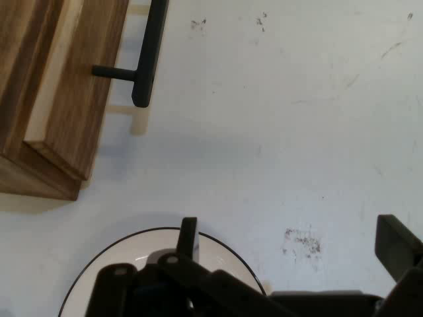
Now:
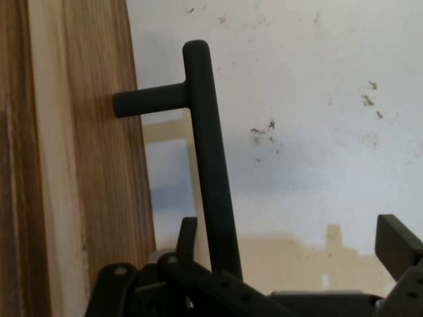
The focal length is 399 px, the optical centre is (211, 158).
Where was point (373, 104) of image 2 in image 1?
[261, 24]
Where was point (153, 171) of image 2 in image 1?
[127, 28]
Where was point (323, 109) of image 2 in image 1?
[234, 20]
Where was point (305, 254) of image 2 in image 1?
[199, 89]
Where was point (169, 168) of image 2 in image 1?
[137, 29]
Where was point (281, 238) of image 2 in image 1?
[189, 79]
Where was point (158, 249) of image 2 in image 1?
[116, 68]
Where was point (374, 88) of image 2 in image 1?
[265, 16]
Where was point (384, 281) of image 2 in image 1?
[238, 111]
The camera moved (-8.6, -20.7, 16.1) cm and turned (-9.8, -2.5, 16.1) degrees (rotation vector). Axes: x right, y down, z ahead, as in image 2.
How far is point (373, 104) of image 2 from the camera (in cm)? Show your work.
Same point in image 1: (261, 24)
Lens distortion: small
Corrected for the turn = (261, 24) rotated by (9.8, 2.5, -16.1) degrees = (231, -70)
Disparity in y = -70 - 104 = -174 px
Pixels from centre = -70 - 158 = -228 px
Depth = (focal length · move down - pixels from centre · move ahead) / disparity = (399 · (-20.7) - (-228) · 16.1) / (-174) = (-8259.3 - (-3670.8)) / (-174) = -4588.5 / (-174) = 26.4 cm
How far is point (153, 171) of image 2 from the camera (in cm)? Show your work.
Same point in image 1: (127, 28)
Lens distortion: small
Corrected for the turn = (127, 28) rotated by (9.8, 2.5, -16.1) degrees = (95, -21)
Disparity in y = -21 - 171 = -192 px
Pixels from centre = -21 - 158 = -179 px
Depth = (focal length · move down - pixels from centre · move ahead) / disparity = (399 · (-20.7) - (-179) · 16.1) / (-192) = (-8259.3 - (-2881.9)) / (-192) = -5377.4 / (-192) = 28.0 cm
